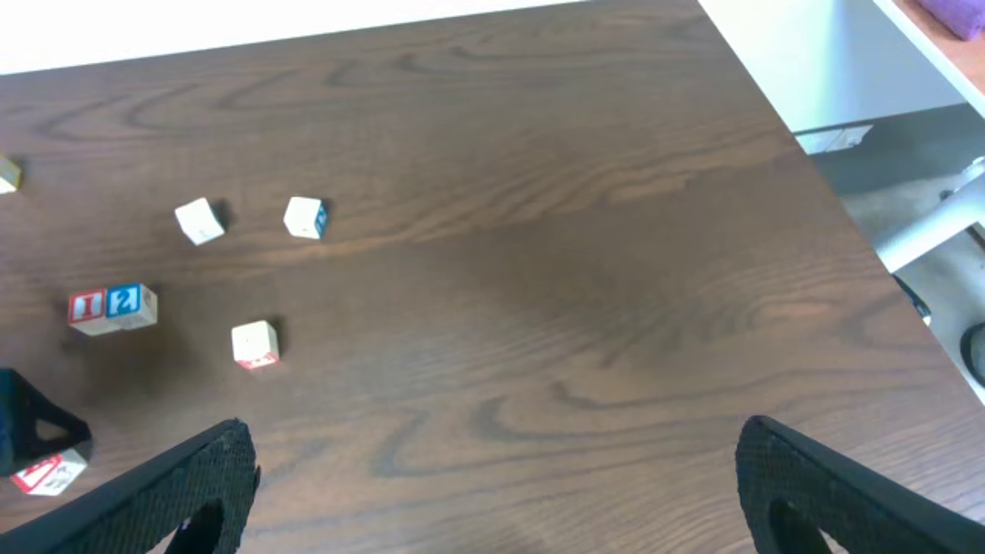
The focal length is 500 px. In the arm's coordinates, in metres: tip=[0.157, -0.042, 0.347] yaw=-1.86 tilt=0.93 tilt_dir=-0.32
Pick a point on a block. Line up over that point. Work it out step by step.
Block: at (254, 336)
Spot straight below the gripper: (471, 524)
Gap right in the picture ≈ -0.196 m
Gap up in the picture ≈ 0.147 m
Picture right, in the arm's axes = (cos(yaw), sin(yaw)) = (cos(-1.86), sin(-1.86)) = (-0.285, -0.958)
Picture up, in the arm's axes = (-sin(yaw), cos(yaw)) = (0.958, -0.285)
Move = gap right × picture right + gap up × picture up = -0.196 × (-0.285, -0.958) + 0.147 × (0.958, -0.285) = (0.197, 0.146) m
Goal = tip + move = (0.157, -0.042) + (0.197, 0.146) = (0.354, 0.104) m
Distance to move = √(0.197² + 0.146²) = 0.245 m
Lined up before the move (within 0.02 m)? 0.245 ≥ 0.02, so no
